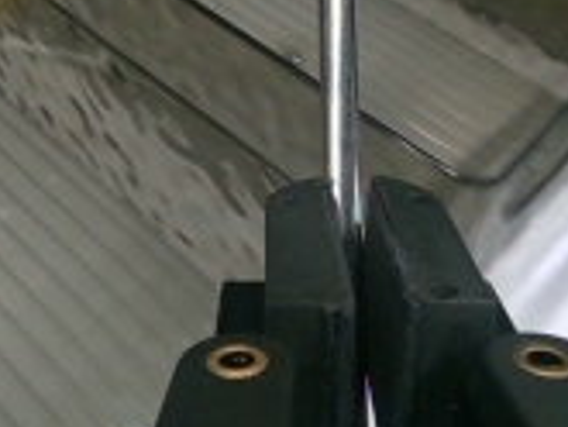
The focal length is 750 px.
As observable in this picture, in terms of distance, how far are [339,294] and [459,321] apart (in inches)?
0.51

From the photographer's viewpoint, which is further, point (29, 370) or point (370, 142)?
point (29, 370)

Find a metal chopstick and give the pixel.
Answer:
(335, 22)

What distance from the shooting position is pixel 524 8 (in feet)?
1.140

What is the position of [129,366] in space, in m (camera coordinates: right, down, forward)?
(-0.050, 0.049, 0.241)

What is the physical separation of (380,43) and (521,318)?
0.505ft

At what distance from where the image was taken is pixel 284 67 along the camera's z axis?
227 millimetres

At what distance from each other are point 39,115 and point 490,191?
0.183m

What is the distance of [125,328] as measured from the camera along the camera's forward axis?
0.819 ft

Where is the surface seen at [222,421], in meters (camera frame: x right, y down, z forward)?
(-0.005, 0.018, 0.064)

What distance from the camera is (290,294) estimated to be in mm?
81

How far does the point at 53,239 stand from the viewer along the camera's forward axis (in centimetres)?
27.0

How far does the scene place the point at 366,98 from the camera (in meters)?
0.333

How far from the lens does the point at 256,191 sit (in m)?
0.213

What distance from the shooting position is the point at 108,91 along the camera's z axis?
0.246m

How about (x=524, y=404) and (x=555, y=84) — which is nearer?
(x=524, y=404)

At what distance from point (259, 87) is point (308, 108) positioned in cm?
2.2

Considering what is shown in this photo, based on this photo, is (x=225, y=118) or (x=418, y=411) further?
(x=225, y=118)
